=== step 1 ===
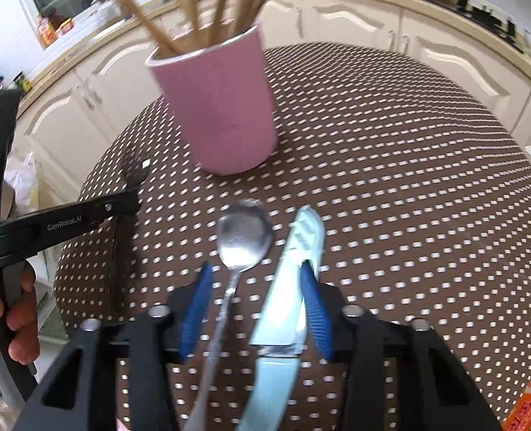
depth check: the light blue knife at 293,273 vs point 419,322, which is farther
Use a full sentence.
Comparing point 419,322 and the light blue knife at 293,273, the more distant object is the light blue knife at 293,273.
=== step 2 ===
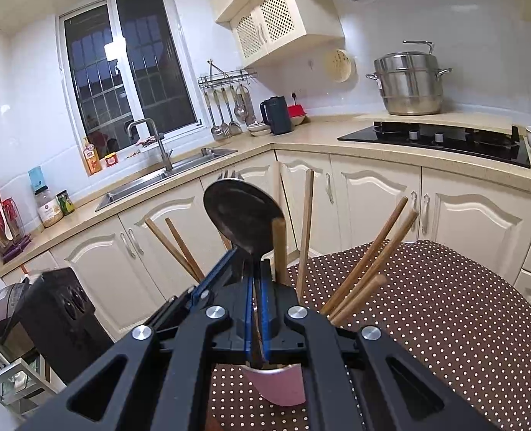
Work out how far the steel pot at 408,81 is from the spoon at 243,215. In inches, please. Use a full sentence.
The estimated distance from the spoon at 243,215 to the steel pot at 408,81 is 35.2 in.
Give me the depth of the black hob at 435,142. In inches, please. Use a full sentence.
The image puts the black hob at 435,142 at a depth of 23.6 in.
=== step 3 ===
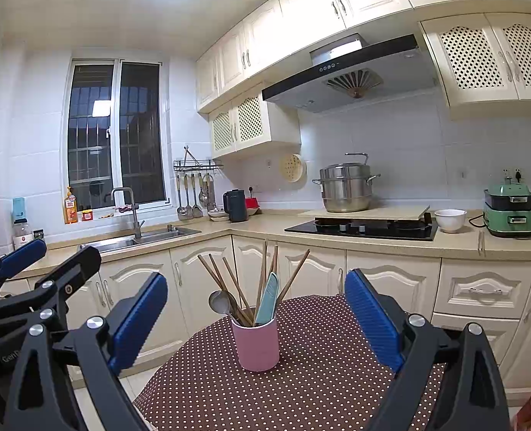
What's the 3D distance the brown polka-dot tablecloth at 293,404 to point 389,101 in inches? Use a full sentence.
The distance of the brown polka-dot tablecloth at 293,404 from point 389,101 is about 57.6 in.
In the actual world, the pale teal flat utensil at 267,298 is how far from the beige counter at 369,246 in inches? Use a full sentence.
The distance of the pale teal flat utensil at 267,298 from the beige counter at 369,246 is about 24.6 in.
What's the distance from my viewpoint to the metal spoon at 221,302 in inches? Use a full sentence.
From the viewpoint of this photo, the metal spoon at 221,302 is 15.1 in away.
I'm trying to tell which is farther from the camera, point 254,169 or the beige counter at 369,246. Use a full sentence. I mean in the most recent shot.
Between the beige counter at 369,246 and point 254,169, the one that lies farther from the camera is point 254,169.
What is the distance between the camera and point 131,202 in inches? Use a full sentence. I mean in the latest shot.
By my estimate, point 131,202 is 61.1 in from the camera.
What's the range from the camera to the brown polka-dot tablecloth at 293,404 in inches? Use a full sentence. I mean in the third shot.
Measured from the camera, the brown polka-dot tablecloth at 293,404 is 11.5 in away.
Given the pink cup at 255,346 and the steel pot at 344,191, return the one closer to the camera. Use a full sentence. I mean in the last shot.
For the pink cup at 255,346 versus the steel pot at 344,191, closer to the camera is the pink cup.
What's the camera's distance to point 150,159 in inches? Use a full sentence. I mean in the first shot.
By my estimate, point 150,159 is 9.4 in from the camera.
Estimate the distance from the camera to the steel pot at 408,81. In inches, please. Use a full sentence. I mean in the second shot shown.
The camera's distance to the steel pot at 408,81 comes out to 25.6 in.
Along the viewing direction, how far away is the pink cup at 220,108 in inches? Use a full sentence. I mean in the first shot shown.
In camera coordinates, the pink cup at 220,108 has a depth of 5.7 in.
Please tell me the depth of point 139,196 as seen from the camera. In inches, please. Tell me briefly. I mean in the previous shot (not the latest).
Measured from the camera, point 139,196 is 38.2 in away.
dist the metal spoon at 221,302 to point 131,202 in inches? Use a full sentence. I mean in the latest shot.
distance from the metal spoon at 221,302 to point 131,202 is roughly 59.0 in
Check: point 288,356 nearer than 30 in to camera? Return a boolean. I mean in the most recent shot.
true
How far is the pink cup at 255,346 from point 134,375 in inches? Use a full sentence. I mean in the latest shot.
Between the pink cup at 255,346 and point 134,375, the distance is 51.6 in.
